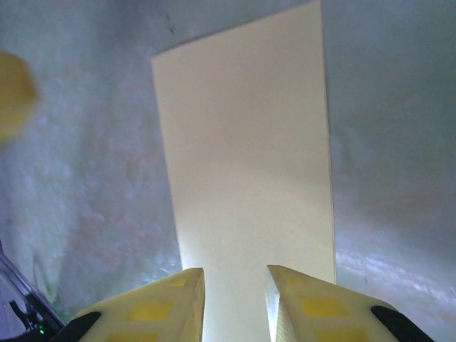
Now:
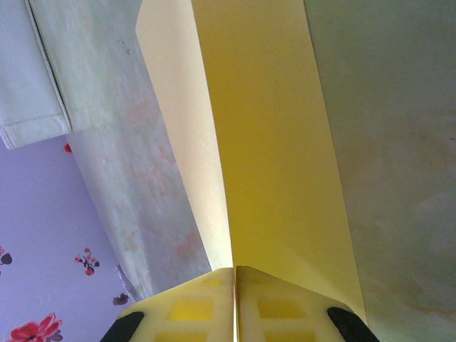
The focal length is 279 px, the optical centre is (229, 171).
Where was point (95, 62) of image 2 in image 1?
[97, 15]
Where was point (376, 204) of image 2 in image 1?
[422, 238]
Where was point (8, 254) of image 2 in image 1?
out of view
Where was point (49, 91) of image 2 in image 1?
out of view
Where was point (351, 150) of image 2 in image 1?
[418, 197]
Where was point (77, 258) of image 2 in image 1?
out of view
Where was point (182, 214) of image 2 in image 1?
[171, 205]
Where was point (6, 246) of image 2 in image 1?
out of view
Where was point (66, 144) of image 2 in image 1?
out of view
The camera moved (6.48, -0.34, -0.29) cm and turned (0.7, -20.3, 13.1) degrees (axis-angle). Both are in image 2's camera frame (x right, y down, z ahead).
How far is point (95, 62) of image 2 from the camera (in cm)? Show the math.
Same point in image 1: (97, 15)
Lens distortion: small
With the camera's turn undone = (97, 15) rotated by (-0.7, 20.3, -13.1) degrees = (177, 56)
Shift in x = 177 - 95 = 82 px
Pixels from centre = 177 - 229 = -52 px
Depth = (focal length · move right - pixels from centre · move ahead) / shift = (279 · 6.48 - (-52) · (-0.29)) / 82 = (1807.92 - 15.08) / 82 = 1792.84 / 82 = 21.9 cm
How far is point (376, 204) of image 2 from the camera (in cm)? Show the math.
Same point in image 1: (422, 238)
Lens distortion: small
With the camera's turn undone = (422, 238) rotated by (-0.7, 20.3, -13.1) degrees = (646, 192)
Shift in x = 646 - 376 = 270 px
Pixels from centre = 646 - 229 = 417 px
Depth = (focal length · move right - pixels from centre · move ahead) / shift = (279 · 6.48 - 417 · (-0.29)) / 270 = (1807.92 - (-120.93)) / 270 = 1928.85 / 270 = 7.1 cm
